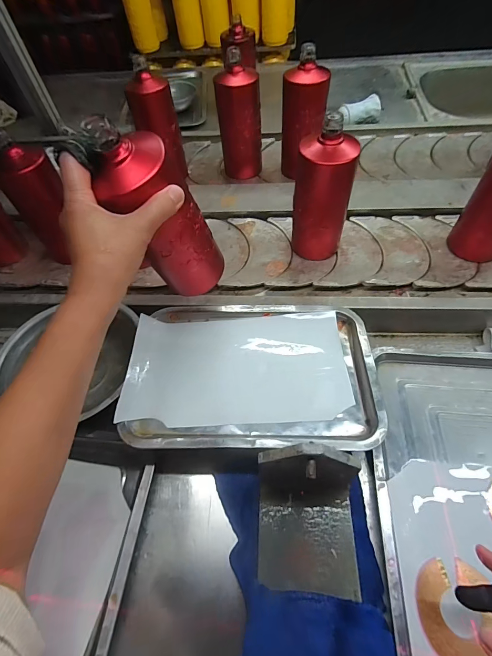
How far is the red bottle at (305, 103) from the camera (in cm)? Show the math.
Opposite edges: (300, 52), (295, 176)
Physical size ≈ 23.7 cm
Size in the image = √((300 - 295)² + (176 - 52)²) = 124 px
Focal length ≈ 330 px
Depth = focal length · physical size / size in the image = 330 · 23.7 / 124 = 63.1 cm
